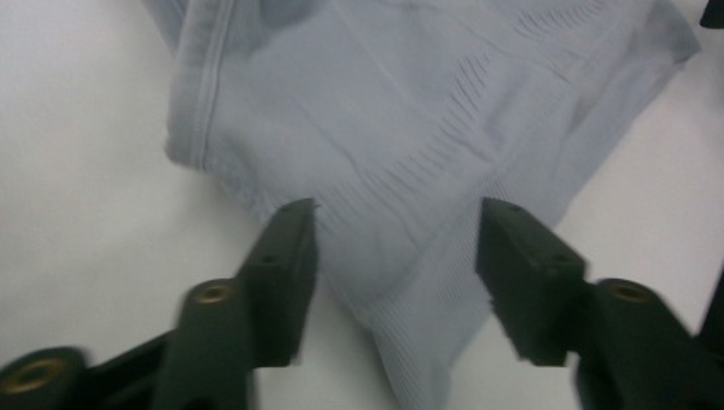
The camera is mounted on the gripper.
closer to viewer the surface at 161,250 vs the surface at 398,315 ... The surface at 398,315.
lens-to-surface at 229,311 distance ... 6.2 cm.
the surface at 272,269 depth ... 7.0 cm.
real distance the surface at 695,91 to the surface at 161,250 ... 36.0 cm.
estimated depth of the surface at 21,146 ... 14.4 cm.
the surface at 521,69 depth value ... 18.5 cm.
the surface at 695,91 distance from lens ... 26.8 cm.
